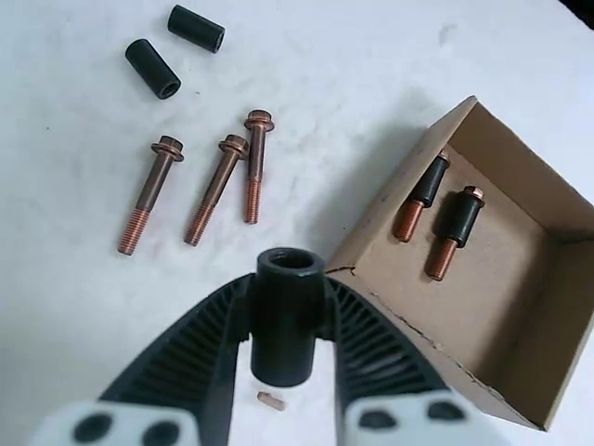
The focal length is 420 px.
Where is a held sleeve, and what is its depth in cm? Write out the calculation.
Location: (289, 321)
Edge pixels: (289, 248), (295, 386)
Size in pixels = sqrt((295 - 289)**2 + (386 - 248)**2) = 138 px
True size ~ 4.2 cm
Distance = focal length * true size / size in pixels = 420 * 4.2 / 138 = 12.8 cm
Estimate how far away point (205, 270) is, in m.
0.260
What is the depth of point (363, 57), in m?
0.319
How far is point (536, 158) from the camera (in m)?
0.284
